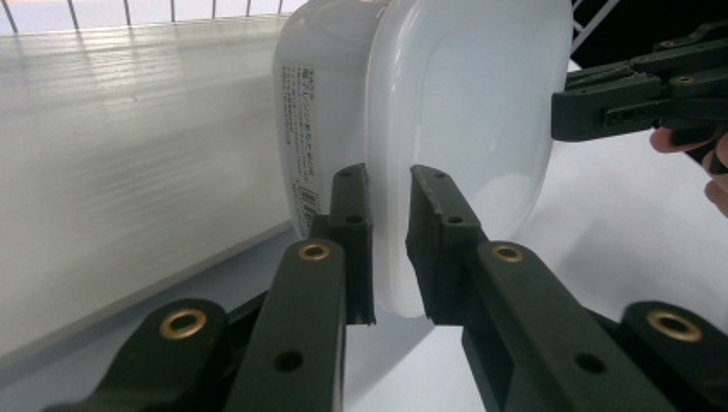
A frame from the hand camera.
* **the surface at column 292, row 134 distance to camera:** 150 mm
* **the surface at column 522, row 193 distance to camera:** 195 mm
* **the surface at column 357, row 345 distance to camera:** 169 mm
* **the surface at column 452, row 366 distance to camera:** 179 mm
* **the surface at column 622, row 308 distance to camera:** 244 mm
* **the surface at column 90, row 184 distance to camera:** 152 mm
